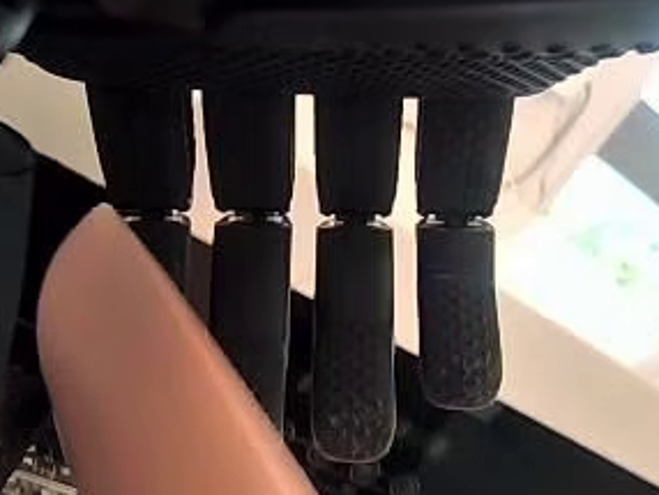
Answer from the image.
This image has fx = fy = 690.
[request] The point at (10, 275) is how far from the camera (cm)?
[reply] 7.1 centimetres
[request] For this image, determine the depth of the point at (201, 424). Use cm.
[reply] 8.3 centimetres
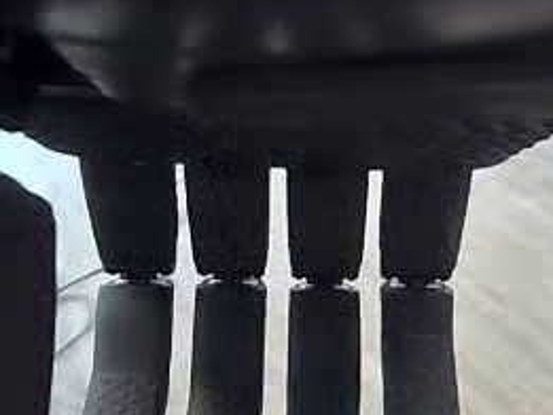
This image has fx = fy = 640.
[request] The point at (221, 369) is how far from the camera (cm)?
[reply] 13.1 centimetres
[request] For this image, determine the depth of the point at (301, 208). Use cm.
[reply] 12.9 centimetres
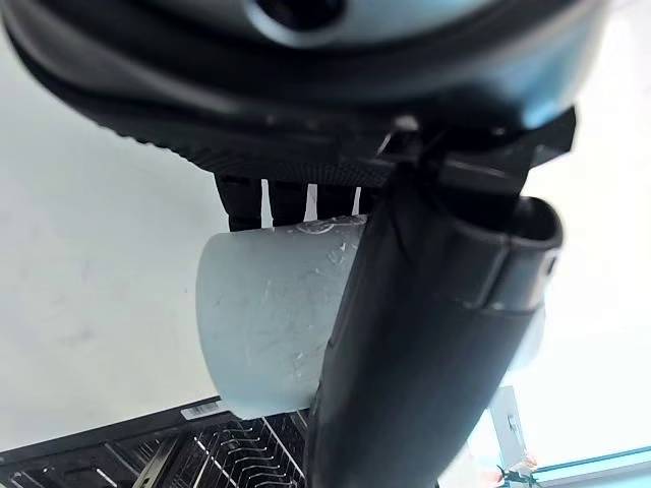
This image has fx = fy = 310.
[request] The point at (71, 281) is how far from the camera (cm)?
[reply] 28.1 centimetres
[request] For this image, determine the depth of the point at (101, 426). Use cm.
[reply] 36.6 centimetres
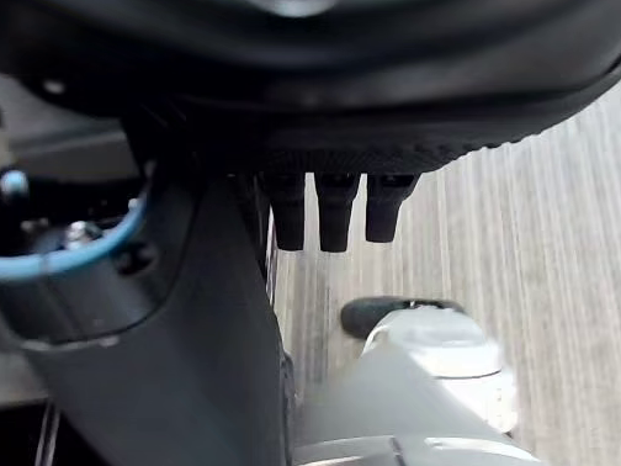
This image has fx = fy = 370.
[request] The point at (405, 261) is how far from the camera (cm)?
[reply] 57.8 centimetres
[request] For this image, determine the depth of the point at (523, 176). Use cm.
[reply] 58.2 centimetres
